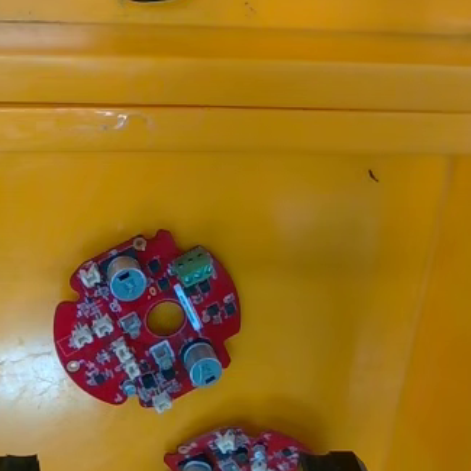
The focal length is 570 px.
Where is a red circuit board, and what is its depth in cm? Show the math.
Pixel: (86, 338)
Edges: (69, 375), (222, 267)
Size in pixels = √((222 − 69)² + (375 − 267)²) = 187 px
Actual size ≈ 9.2 cm
Distance from the camera = focal length × actual size / size in pixels = 570 × 9.2 / 187 = 28.0 cm
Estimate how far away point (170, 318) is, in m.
0.281
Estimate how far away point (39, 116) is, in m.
0.180
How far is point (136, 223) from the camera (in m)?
0.267
